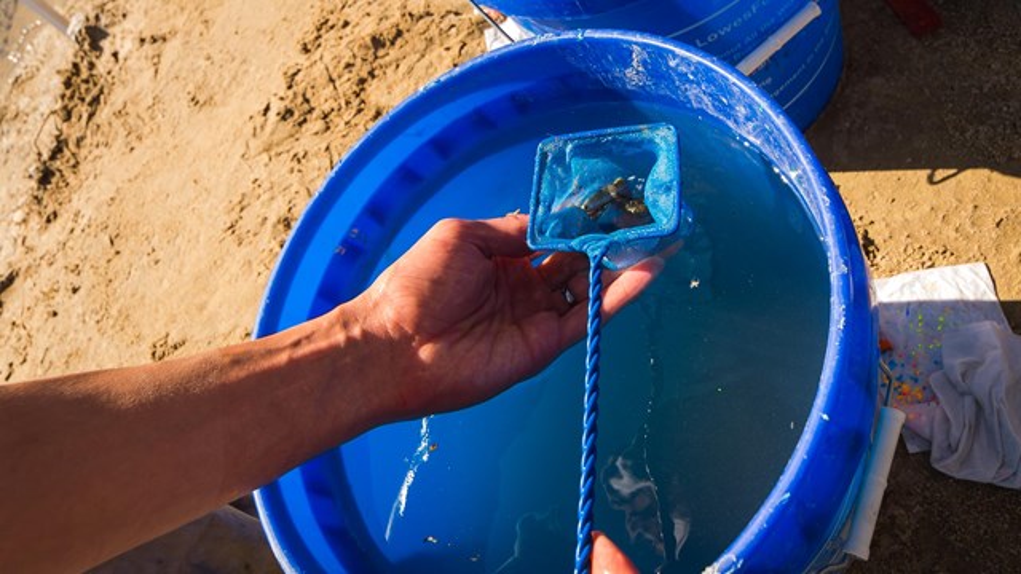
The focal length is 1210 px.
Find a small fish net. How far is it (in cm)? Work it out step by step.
Location: (608, 193)
Opposite edges: (532, 206), (680, 182)
Span in the image = √((680 - 532)² + (206 - 182)²) = 150 px
Physical span ≈ 8.0 cm
Distance = focal length × physical span / span in the image = 1210 × 8.0 / 150 = 64.5 cm
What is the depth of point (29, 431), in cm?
53.4
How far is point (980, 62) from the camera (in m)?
0.757
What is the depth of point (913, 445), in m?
0.673
